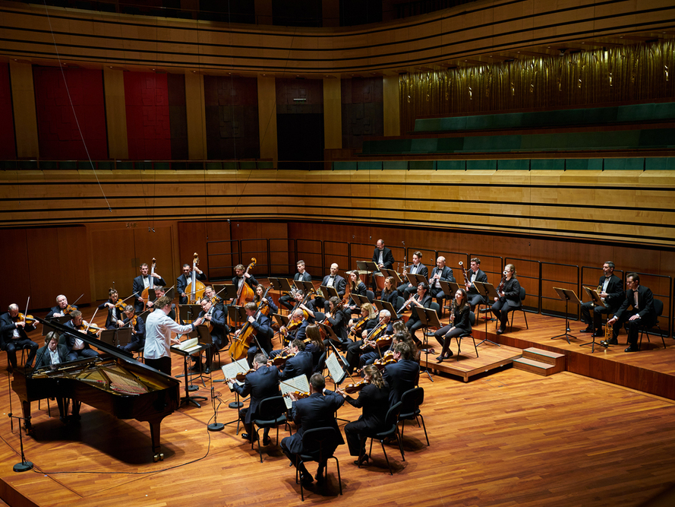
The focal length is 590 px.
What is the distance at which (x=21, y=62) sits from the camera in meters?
14.4

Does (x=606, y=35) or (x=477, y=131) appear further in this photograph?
(x=477, y=131)

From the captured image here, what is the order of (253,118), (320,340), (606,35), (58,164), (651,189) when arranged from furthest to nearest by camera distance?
(253,118) → (58,164) → (606,35) → (651,189) → (320,340)

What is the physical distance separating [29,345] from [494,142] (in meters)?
10.3

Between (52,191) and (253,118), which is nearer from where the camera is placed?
(52,191)

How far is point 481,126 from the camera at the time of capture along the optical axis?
48.3ft

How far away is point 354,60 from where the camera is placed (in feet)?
55.0

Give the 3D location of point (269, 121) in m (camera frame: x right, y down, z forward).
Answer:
(-2.03, -3.97, 17.56)

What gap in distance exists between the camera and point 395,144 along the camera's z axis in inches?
608

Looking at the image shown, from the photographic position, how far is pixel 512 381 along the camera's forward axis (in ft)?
29.8

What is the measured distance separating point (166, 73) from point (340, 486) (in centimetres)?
1376

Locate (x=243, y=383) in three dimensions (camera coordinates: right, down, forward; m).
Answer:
(-1.20, 1.66, 7.45)

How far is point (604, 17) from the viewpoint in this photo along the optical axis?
11976 mm

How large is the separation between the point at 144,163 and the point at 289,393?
437 inches

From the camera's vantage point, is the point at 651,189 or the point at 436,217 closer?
the point at 651,189

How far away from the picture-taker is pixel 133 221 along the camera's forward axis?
611 inches

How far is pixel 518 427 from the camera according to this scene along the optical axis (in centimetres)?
747

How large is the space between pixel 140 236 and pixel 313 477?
11.5 meters

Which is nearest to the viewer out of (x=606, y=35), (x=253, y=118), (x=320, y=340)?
(x=320, y=340)

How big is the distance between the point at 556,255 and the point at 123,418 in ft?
29.2

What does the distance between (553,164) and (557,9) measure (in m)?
3.65

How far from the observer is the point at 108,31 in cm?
1470

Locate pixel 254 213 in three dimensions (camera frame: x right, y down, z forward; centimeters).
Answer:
(-228, -111, 1605)
